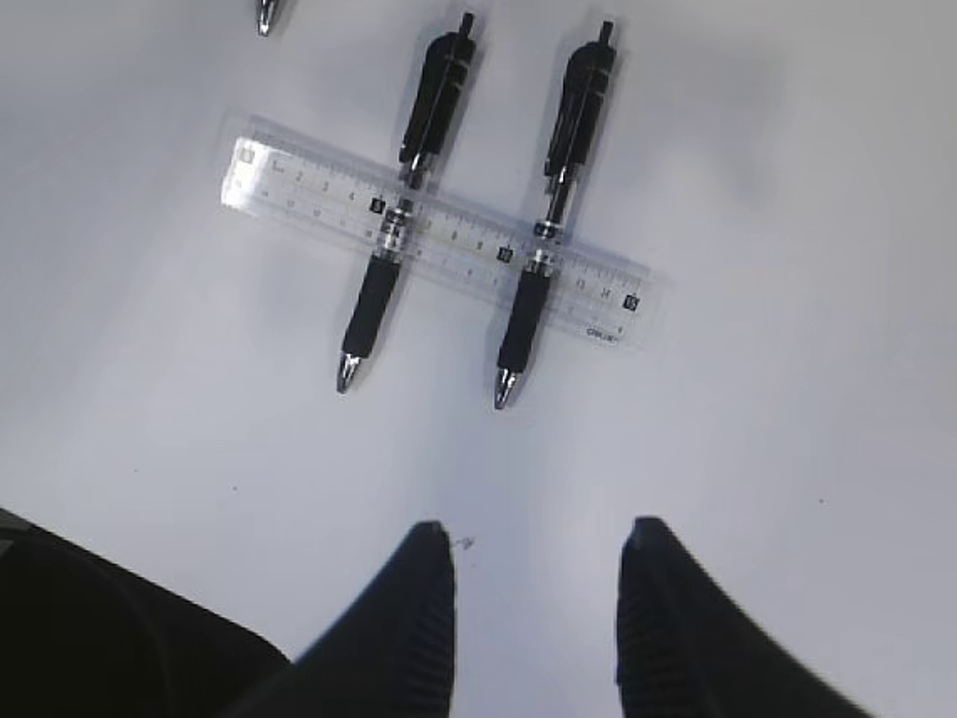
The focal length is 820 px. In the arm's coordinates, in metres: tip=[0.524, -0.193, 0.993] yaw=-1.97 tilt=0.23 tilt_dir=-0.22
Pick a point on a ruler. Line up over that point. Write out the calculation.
Ruler: pixel (289, 176)
Going straight down, the gripper lands at: (542, 331)
Error right in the image ≈ -0.095 m
Error up in the image ≈ 0.058 m
Image right, in the arm's axes = (cos(yaw), sin(yaw)) = (cos(-1.97), sin(-1.97)) = (-0.389, -0.921)
Image up, in the arm's axes = (-sin(yaw), cos(yaw)) = (0.921, -0.389)
Move = error right × image right + error up × image up = -0.095 × (-0.389, -0.921) + 0.058 × (0.921, -0.389) = (0.090, 0.065) m
Goal = tip + move = (0.524, -0.193) + (0.090, 0.065) = (0.614, -0.128) m
Length of the move = √(0.090² + 0.065²) = 0.111 m
Lined up to begin with (within 0.02 m)? 0.111 ≥ 0.02, so no
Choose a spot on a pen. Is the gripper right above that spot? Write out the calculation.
Pen: pixel (587, 79)
Going straight down, the gripper lands at: (542, 331)
Error right in the image ≈ 0.016 m
Error up in the image ≈ 0.091 m
Image right, in the arm's axes = (cos(yaw), sin(yaw)) = (cos(-1.97), sin(-1.97)) = (-0.389, -0.921)
Image up, in the arm's axes = (-sin(yaw), cos(yaw)) = (0.921, -0.389)
Move = error right × image right + error up × image up = 0.016 × (-0.389, -0.921) + 0.091 × (0.921, -0.389) = (0.078, -0.050) m
Goal = tip + move = (0.524, -0.193) + (0.078, -0.050) = (0.602, -0.243) m
Length of the move = √(0.078² + (-0.050)²) = 0.093 m
Lined up (within 0.02 m)? 0.093 ≥ 0.02, so no
